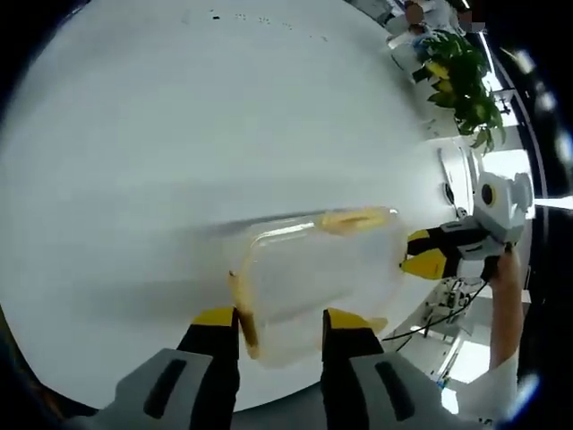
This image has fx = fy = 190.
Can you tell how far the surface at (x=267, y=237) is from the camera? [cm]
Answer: roughly 17.9 cm
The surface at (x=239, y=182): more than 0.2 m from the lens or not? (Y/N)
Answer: N
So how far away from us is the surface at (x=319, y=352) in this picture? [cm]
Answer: roughly 21.1 cm
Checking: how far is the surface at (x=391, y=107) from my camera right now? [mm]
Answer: roughly 302 mm
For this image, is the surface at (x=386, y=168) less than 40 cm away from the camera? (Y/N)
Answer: Y
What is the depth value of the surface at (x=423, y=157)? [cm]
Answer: roughly 36.0 cm
